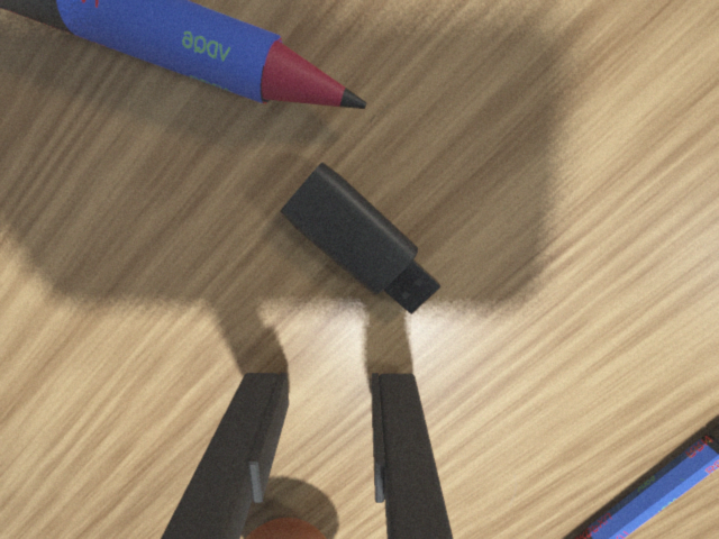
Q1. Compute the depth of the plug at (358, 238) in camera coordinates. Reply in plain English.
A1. The estimated depth of the plug at (358, 238) from the camera is 9.8 cm.

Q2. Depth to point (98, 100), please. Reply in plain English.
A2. Point (98, 100) appears at a camera distance of 9.8 cm.

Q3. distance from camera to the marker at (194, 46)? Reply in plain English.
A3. The marker at (194, 46) is at a depth of 8.0 cm.

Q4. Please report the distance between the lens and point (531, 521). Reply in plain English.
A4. From the viewpoint of this photo, point (531, 521) is 14.0 cm away.

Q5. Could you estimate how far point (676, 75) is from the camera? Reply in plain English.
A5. The camera sees point (676, 75) at a depth of 9.4 cm.

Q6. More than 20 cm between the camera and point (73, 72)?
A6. no

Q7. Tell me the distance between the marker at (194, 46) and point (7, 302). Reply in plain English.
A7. The marker at (194, 46) and point (7, 302) are 10.2 cm apart.

